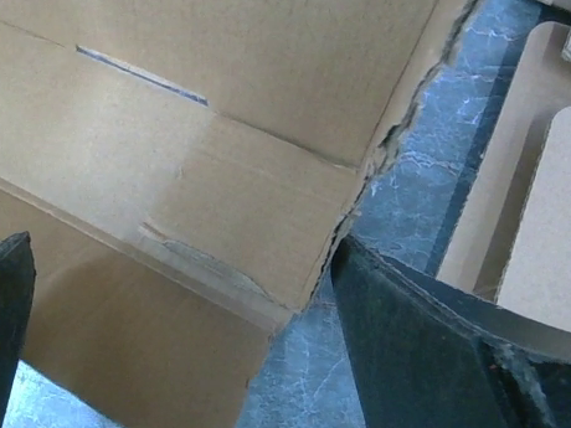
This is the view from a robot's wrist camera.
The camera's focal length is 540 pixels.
Say the depth of the spot at pixel (x=379, y=350). No need to be exact. Answer: 0.12 m
Okay, the spot at pixel (x=32, y=187) versus the spot at pixel (x=454, y=395): which one's closer to the camera? Answer: the spot at pixel (x=454, y=395)
I want to know how far the spot at pixel (x=551, y=295) is from the spot at pixel (x=379, y=350). No need to be exact. Answer: 0.09 m
